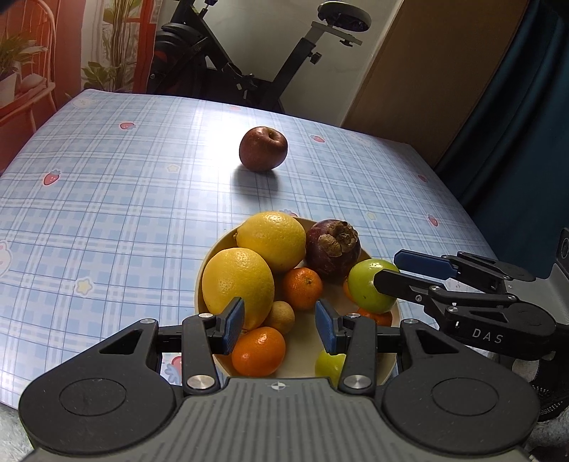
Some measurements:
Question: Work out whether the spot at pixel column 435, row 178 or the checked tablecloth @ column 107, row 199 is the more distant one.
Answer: spot at pixel column 435, row 178

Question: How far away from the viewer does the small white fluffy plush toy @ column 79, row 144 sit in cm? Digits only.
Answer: Can't see any small white fluffy plush toy

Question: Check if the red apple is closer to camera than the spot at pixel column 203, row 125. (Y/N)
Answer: Y

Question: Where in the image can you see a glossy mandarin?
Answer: column 259, row 351

